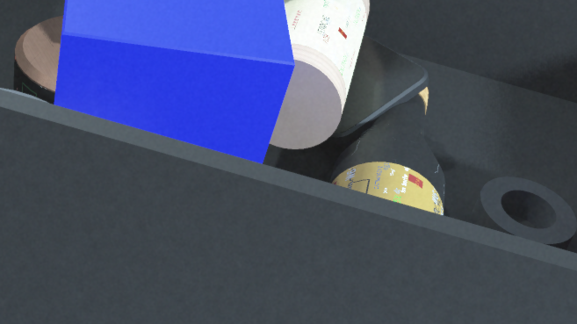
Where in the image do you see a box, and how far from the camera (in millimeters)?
(176, 36), 344 millimeters

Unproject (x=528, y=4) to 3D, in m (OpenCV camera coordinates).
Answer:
(0.162, -0.106, 0.617)

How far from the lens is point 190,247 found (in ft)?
0.86

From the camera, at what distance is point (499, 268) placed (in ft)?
0.81

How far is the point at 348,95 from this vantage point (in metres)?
0.53

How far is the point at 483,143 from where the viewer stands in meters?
0.59

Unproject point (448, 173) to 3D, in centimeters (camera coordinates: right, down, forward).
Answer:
(9.6, 0.7, 55.4)

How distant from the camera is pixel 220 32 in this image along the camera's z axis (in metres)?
0.35

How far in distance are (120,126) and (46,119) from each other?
0.02 metres

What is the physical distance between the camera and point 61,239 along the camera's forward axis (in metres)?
0.27

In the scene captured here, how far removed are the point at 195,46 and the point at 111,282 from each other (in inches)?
4.08

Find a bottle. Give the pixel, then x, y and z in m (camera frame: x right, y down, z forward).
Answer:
[320, 46], at (0.016, -0.058, 0.460)

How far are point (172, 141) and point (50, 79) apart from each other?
25.8 cm

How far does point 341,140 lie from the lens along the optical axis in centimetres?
50.7

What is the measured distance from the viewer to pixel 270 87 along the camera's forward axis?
358 mm
